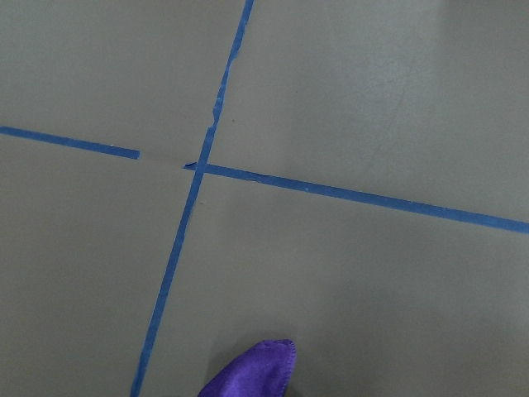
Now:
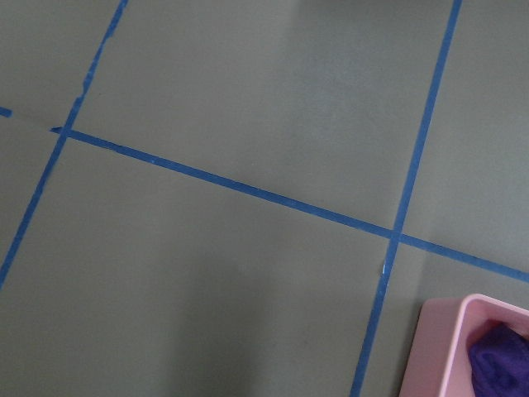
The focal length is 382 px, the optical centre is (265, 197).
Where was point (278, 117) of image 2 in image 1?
[449, 118]
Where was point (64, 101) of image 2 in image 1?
[194, 133]
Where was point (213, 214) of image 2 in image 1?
[391, 244]
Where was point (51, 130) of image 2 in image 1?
[185, 167]
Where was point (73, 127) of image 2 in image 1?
[209, 161]
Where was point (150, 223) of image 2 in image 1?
[315, 262]
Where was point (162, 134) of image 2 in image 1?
[311, 156]
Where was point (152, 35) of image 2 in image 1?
[282, 49]
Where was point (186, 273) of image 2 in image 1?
[370, 321]
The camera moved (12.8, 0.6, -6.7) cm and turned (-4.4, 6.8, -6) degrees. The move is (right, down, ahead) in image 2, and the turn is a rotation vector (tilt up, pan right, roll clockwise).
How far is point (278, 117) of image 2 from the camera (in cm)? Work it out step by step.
Match in image 1: (449, 118)
Lens distortion: small
Corrected for the turn = (449, 118) rotated by (4.4, -6.8, 6) degrees = (407, 108)
Disparity in x = 407 − 278 = 129 px
Pixels from centre = 407 − 265 = 142 px
Depth = (focal length × move right − pixels from centre × move ahead) ÷ disparity = (382 × 12.8 − 142 × (-6.7)) ÷ 129 = (4889.6 − (-951.4)) ÷ 129 = 5841 ÷ 129 = 45.3 cm
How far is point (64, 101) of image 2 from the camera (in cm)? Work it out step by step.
Match in image 1: (194, 133)
Lens distortion: small
Corrected for the turn = (194, 133) rotated by (4.4, -6.8, 6) degrees = (153, 90)
Disparity in x = 153 − 64 = 89 px
Pixels from centre = 153 − 265 = -112 px
Depth = (focal length × move right − pixels from centre × move ahead) ÷ disparity = (382 × 12.8 − (-112) × (-6.7)) ÷ 89 = (4889.6 − 750.4) ÷ 89 = 4139.2 ÷ 89 = 46.5 cm
